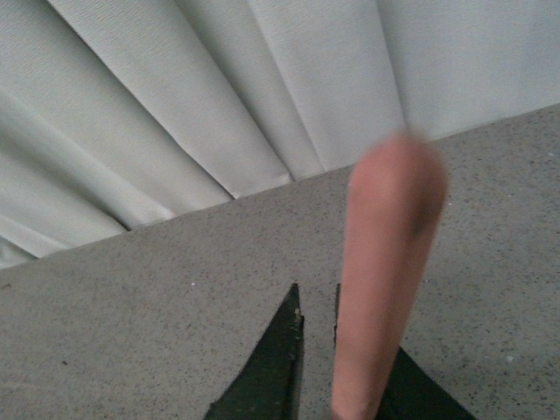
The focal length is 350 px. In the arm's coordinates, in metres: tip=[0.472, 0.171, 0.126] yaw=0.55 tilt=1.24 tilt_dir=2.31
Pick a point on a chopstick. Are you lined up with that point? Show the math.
Chopstick: at (385, 272)
Going straight down, the gripper lands at: (426, 411)
Gap right in the picture ≈ 0.029 m, ignoring height (the point only appears left of the landing spot because of the viewpoint)
Gap up in the picture ≈ -0.022 m, ignoring height (the point only appears above the landing spot because of the viewpoint)
Picture right, in the arm's axes = (cos(yaw), sin(yaw)) = (cos(0.55), sin(0.55)) = (0.853, 0.523)
Picture up, in the arm's axes = (-sin(yaw), cos(yaw)) = (-0.523, 0.853)
Move = gap right × picture right + gap up × picture up = 0.029 × (0.853, 0.523) + (-0.022) × (-0.523, 0.853) = (0.036, -0.004) m
Goal = tip + move = (0.472, 0.171) + (0.036, -0.004) = (0.508, 0.167) m
Length of the move = √(0.036² + (-0.004)²) = 0.036 m
Lined up (within 0.02 m)? 0.036 ≥ 0.02, so no
